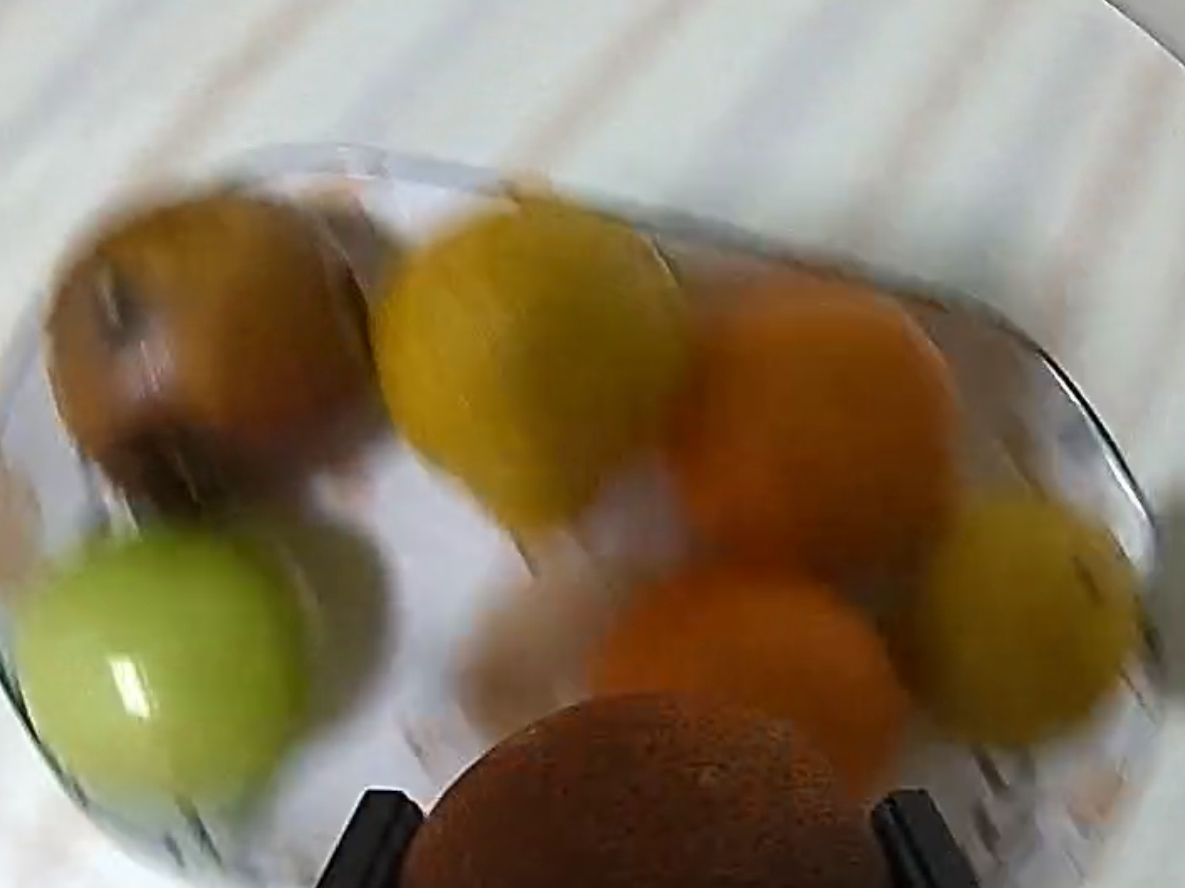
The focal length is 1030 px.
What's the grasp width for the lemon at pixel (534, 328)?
2.3 inches
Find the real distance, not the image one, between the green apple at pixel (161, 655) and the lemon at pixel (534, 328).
3.4 inches
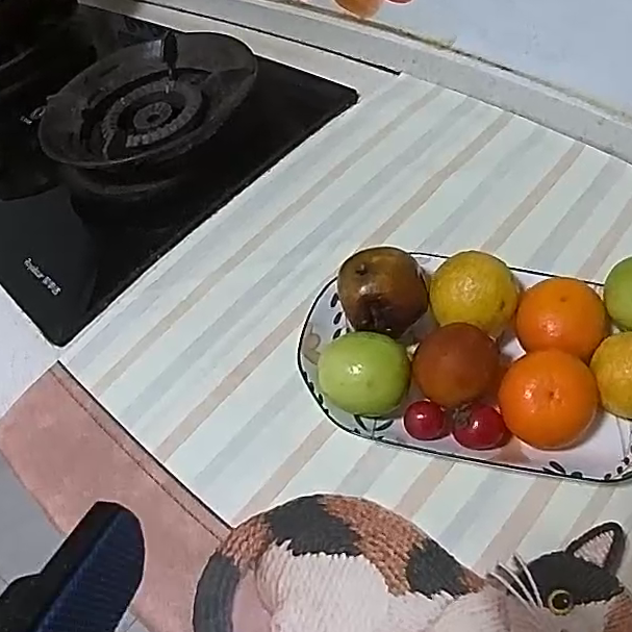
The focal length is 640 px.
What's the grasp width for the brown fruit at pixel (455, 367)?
2.2 inches
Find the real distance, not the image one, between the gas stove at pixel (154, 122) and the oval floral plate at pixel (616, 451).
21.8 inches
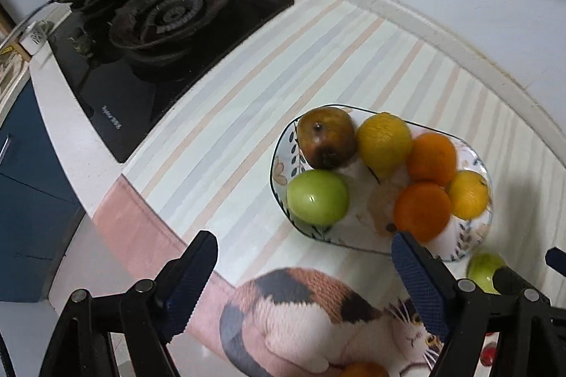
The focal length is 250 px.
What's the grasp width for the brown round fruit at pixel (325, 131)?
2.2 inches
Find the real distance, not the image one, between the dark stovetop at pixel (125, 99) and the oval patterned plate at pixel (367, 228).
15.5 inches
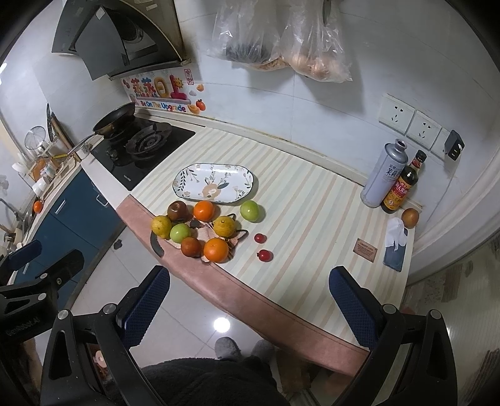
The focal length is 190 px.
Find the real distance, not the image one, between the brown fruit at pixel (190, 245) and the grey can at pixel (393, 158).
22.5 inches
